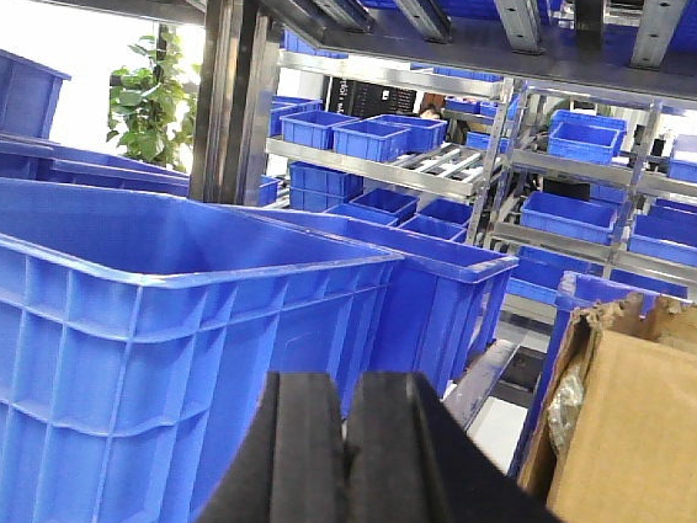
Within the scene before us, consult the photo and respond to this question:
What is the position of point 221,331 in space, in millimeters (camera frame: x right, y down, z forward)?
(-70, 39, 338)

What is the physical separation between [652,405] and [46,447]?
286mm

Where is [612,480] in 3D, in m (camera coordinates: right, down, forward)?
(0.128, 0.106, 0.302)

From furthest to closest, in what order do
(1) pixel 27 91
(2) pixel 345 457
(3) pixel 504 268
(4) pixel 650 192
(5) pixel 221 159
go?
1. (4) pixel 650 192
2. (1) pixel 27 91
3. (5) pixel 221 159
4. (3) pixel 504 268
5. (2) pixel 345 457

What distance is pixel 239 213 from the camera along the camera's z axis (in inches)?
27.08

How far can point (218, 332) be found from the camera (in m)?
0.338

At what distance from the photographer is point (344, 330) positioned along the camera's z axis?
0.525 metres

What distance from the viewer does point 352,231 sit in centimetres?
103.0

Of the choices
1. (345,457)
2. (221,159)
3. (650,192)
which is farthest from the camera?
(650,192)

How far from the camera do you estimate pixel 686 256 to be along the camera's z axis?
2.080m

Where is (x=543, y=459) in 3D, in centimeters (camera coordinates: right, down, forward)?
(10.5, 10.7, 33.6)

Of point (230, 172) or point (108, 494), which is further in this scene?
point (230, 172)

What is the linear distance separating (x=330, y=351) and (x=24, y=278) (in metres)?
0.272

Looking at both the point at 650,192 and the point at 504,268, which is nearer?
the point at 504,268

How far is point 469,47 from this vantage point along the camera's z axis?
2.940ft

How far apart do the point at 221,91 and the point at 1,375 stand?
0.709 meters

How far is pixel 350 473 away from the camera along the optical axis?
0.087m

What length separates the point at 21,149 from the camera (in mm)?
739

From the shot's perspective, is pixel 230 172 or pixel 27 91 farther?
pixel 27 91

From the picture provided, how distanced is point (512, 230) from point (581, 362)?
2.021m

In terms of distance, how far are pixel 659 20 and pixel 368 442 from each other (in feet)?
2.387

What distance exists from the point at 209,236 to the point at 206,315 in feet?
1.278

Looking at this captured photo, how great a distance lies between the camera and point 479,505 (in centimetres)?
7.5
